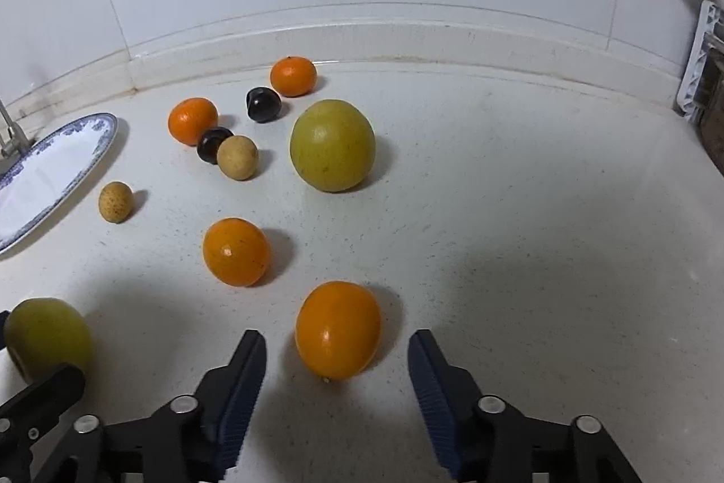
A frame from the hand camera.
### Pushing it away from the image centre, which direction does the blue-patterned white plate @ 54,167 go: left or right?
left

### If someone wrongly assumed the yellow-green fruit @ 333,139 and the orange @ 339,320 were equally far from the camera, would they underestimate or overestimate how big the yellow-green fruit @ 333,139 is compared with the orange @ 339,320?
underestimate

### If you pan a magnifier downward starting at the photo's top edge, which of the yellow-green fruit @ 333,139 or the orange @ 339,320 does it pass over first?
the yellow-green fruit

### If a photographer sorted just the yellow-green fruit @ 333,139 and the orange @ 339,320 into near and far layers, would the yellow-green fruit @ 333,139 go in the background or the foreground?
the background

